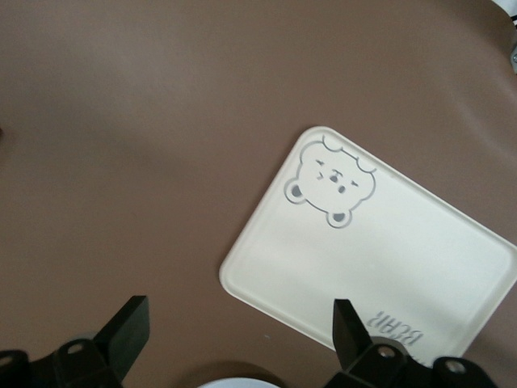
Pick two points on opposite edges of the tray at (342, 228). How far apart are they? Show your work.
True span: about 39.0 cm
Opposite edges: (261, 199), (477, 334)
Span in pixels = sqrt((477 - 261)^2 + (334 - 199)^2) = 255 px
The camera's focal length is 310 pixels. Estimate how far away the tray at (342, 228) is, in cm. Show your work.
Depth = focal length * true span / span in pixels = 310 * 39.0 / 255 = 47.4 cm
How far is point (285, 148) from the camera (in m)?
0.429
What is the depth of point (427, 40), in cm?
41.7
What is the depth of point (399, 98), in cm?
42.6
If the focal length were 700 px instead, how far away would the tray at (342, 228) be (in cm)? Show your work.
Depth = focal length * true span / span in pixels = 700 * 39.0 / 255 = 107.1 cm
